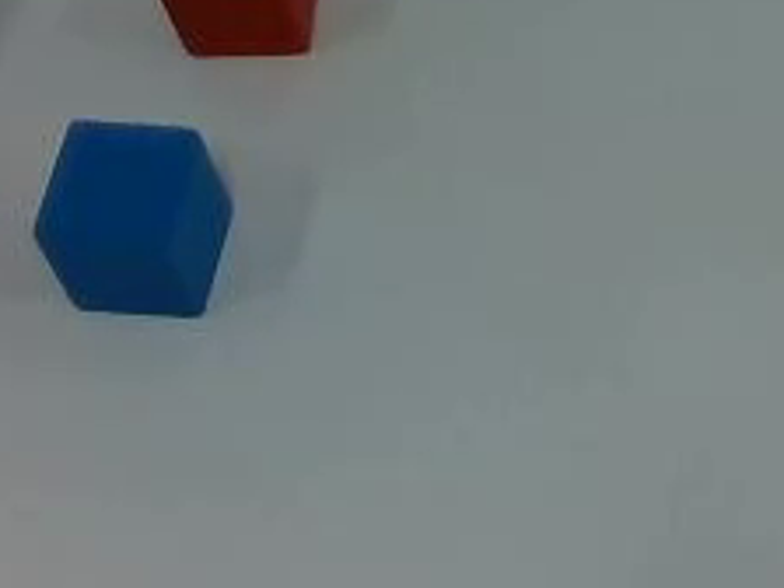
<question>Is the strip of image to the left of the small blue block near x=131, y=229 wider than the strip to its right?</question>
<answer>no</answer>
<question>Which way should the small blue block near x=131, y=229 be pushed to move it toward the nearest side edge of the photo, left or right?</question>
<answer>left</answer>
